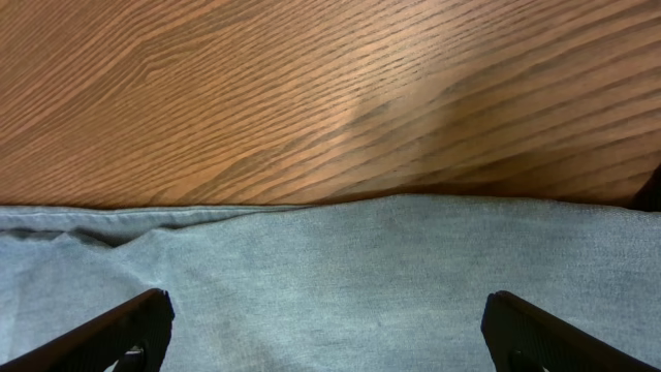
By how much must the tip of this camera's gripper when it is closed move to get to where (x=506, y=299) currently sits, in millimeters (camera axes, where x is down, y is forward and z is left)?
(-6, -10, -46)

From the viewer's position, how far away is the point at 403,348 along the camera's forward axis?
0.25m

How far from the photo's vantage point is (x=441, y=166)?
0.20 metres

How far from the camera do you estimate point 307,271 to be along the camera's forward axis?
0.26 m

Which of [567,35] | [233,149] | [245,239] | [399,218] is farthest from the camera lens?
[245,239]

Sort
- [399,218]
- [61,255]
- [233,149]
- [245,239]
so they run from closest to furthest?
1. [399,218]
2. [233,149]
3. [245,239]
4. [61,255]

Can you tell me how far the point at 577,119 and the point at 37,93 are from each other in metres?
0.40

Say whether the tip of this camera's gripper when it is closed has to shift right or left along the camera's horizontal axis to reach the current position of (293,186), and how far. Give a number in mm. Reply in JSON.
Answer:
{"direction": "left", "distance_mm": 24}

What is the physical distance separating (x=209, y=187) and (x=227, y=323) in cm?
12.9

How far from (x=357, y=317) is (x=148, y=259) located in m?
0.19

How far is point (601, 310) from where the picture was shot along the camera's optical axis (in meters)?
0.20

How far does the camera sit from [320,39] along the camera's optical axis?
0.661 ft

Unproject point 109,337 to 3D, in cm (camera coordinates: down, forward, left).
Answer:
(3.2, 6.9, 4.5)

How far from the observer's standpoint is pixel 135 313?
0.256 feet

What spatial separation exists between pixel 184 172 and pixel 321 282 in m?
0.14

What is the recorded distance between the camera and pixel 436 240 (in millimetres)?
218

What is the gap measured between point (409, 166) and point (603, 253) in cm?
11.9

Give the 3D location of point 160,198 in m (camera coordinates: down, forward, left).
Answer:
(0.012, 0.278, 0.139)

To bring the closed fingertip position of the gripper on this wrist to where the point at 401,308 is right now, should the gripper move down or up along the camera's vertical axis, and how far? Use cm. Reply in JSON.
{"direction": "down", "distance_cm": 5.5}

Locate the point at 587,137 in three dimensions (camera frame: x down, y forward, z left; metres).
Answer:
(-0.025, 0.177, -0.138)

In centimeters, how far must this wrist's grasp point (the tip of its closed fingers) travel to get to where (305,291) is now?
17.6

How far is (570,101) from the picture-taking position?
17.4 centimetres

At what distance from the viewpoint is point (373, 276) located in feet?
0.79

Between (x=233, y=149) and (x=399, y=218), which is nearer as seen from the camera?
(x=399, y=218)

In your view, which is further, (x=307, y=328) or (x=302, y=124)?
(x=307, y=328)

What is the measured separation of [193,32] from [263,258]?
0.17 meters

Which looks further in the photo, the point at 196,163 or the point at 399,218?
the point at 196,163
